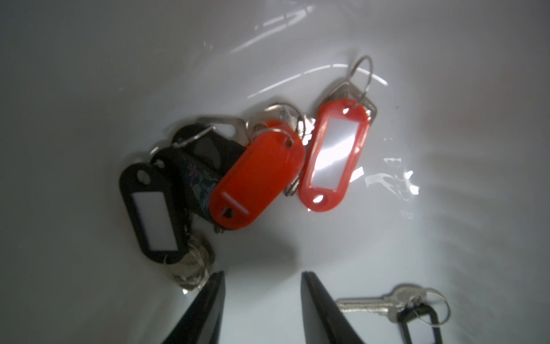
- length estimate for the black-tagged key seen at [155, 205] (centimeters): 5
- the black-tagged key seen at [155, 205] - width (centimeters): 3
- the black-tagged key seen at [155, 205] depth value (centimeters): 9
